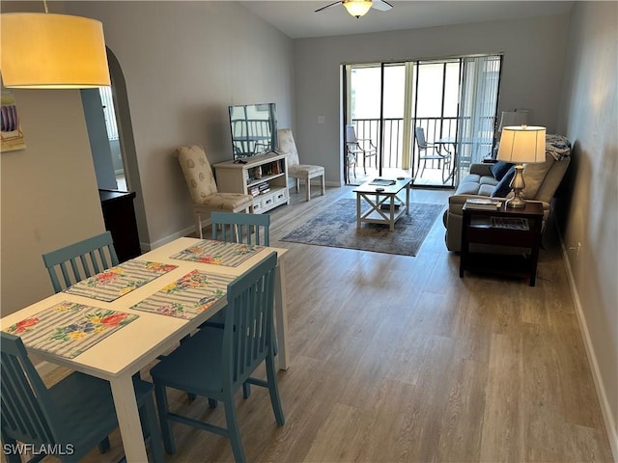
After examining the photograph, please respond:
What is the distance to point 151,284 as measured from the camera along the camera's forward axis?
75.7 inches

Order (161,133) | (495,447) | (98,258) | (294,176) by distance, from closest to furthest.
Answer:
(495,447)
(98,258)
(161,133)
(294,176)

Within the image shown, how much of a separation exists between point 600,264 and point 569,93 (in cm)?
334

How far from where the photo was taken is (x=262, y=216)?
2422 mm

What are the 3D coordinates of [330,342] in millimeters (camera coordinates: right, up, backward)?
(138, -707, -2717)

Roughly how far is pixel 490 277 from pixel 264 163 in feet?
10.3

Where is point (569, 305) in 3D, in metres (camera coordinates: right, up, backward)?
(1.85, -0.53, -3.05)

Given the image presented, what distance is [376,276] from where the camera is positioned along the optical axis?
12.1 feet

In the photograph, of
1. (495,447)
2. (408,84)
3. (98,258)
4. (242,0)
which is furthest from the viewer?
(408,84)

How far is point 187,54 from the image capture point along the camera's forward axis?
472 cm

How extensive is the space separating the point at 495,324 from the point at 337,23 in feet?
16.3

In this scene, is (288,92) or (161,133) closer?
(161,133)

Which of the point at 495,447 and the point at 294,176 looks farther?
the point at 294,176

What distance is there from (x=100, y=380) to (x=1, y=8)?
78.6 inches

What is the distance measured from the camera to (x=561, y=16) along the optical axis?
17.7ft

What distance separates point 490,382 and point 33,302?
263 centimetres

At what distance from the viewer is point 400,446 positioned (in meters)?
1.91

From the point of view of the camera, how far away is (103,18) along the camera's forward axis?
379cm

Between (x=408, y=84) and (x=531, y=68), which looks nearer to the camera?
(x=531, y=68)

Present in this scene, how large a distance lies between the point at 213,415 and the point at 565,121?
16.5 feet

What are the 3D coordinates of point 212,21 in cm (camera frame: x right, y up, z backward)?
(-113, 247, -504)

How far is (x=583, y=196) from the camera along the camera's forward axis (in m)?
3.27

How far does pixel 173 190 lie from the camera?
15.5 ft
